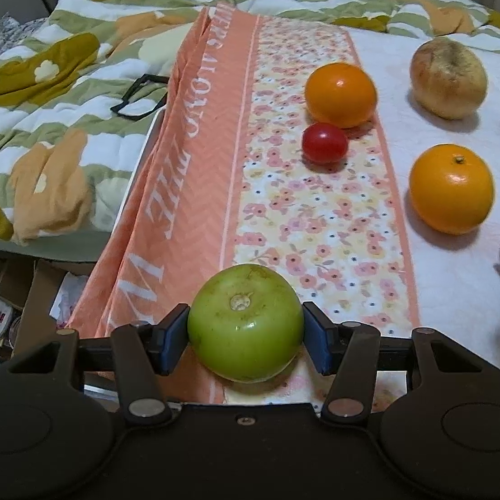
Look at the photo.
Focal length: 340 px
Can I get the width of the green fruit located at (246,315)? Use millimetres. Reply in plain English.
The span of the green fruit located at (246,315) from edge to edge is 47 mm.
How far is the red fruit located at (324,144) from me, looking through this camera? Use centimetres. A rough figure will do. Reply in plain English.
The distance between the lens and the red fruit located at (324,144) is 22 cm.
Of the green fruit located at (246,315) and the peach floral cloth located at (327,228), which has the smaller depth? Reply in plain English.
In this photo, of the green fruit located at (246,315) and the peach floral cloth located at (327,228), the one closer to the camera is the green fruit.
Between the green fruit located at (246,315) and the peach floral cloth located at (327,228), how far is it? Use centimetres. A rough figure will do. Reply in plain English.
The segment joining the peach floral cloth located at (327,228) and the green fruit located at (246,315) has a length of 10 cm.
